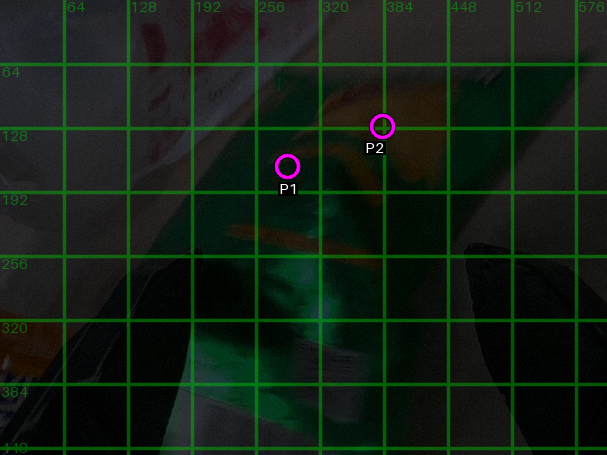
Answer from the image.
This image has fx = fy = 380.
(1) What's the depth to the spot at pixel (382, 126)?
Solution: about 108 mm
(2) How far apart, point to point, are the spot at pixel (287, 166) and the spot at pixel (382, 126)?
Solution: about 30 mm
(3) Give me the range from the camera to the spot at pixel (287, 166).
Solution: about 107 mm
